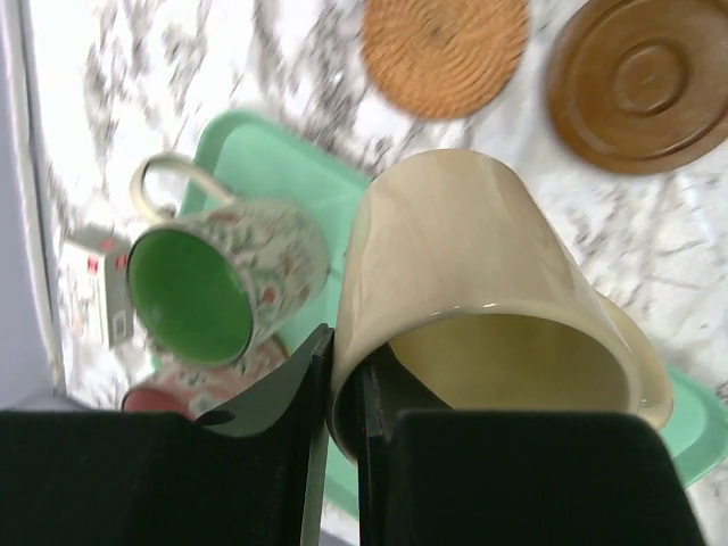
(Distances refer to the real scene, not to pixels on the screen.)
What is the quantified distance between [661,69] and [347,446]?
0.267 meters

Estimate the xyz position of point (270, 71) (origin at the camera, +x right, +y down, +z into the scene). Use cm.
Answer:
(-7.4, -15.7, 33.5)

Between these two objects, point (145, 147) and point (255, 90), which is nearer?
point (255, 90)

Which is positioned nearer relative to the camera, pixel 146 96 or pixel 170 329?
pixel 170 329

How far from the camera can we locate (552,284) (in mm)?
109

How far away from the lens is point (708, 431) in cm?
30.8

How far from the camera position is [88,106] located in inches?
16.04

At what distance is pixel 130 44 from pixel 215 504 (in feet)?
1.420

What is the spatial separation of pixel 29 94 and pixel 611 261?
1.761 feet

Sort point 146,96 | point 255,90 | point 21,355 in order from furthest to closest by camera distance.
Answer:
1. point 21,355
2. point 146,96
3. point 255,90

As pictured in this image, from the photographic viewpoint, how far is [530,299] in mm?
100

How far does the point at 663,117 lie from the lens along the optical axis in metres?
0.254

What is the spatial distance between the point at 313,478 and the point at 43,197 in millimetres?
521

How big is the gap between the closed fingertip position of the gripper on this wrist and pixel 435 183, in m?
0.060

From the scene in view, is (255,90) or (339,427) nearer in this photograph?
(339,427)

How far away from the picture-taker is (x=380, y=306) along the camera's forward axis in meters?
0.112

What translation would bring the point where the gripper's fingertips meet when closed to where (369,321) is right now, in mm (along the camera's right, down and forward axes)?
(7, -8, -39)

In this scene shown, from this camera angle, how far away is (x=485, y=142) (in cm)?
29.9

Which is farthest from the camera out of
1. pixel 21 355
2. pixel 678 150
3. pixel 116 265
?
pixel 21 355

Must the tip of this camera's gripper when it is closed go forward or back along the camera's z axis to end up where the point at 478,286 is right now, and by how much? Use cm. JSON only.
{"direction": "back", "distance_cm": 4.5}

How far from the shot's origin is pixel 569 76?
0.262 metres

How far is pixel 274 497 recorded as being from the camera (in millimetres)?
57

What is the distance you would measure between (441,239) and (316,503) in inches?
2.90

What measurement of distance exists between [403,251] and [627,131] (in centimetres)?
21.4

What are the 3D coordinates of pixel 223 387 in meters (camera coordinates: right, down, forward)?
(-0.111, 0.083, 0.340)

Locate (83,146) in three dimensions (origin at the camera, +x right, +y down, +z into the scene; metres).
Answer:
(-0.275, -0.128, 0.426)

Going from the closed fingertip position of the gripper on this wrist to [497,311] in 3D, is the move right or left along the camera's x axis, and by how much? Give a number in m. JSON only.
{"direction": "right", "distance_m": 0.036}
